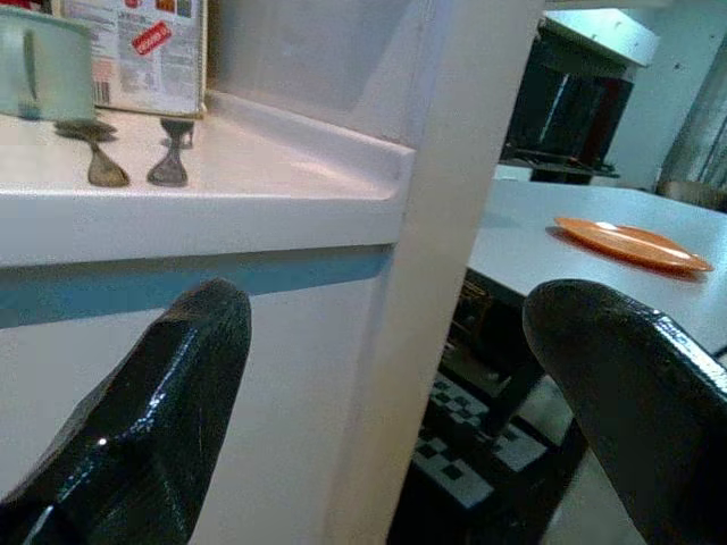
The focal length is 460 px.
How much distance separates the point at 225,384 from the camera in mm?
85

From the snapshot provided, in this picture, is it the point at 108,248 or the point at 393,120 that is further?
the point at 393,120

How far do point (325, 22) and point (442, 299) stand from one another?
0.270 m

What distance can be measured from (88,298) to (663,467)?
26.6cm

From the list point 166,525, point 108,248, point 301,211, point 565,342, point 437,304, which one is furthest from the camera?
point 437,304

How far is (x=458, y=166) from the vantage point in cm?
36.1

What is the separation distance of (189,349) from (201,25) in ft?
1.843

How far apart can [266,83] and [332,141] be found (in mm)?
158

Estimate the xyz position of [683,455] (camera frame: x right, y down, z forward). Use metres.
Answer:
(0.044, 0.026, 0.064)

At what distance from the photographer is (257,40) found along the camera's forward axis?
510mm

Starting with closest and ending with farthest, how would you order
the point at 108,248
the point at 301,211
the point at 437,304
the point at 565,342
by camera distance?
1. the point at 565,342
2. the point at 108,248
3. the point at 301,211
4. the point at 437,304

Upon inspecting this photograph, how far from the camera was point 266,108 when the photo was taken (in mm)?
495

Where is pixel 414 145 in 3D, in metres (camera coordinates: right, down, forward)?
(0.036, -0.087, 0.333)

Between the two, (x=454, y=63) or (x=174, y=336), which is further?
(x=454, y=63)

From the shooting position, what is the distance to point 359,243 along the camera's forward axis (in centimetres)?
32.9

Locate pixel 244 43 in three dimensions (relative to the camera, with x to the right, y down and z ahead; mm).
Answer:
(-140, -260, 535)

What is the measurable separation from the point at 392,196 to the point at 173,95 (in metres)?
0.357

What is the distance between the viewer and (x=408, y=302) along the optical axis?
0.394 m

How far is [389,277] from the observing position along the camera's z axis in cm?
36.8

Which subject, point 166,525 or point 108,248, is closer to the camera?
point 166,525

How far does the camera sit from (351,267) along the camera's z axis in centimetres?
34.9

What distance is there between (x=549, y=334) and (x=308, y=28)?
421mm

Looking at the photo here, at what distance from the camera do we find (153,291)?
0.269 meters
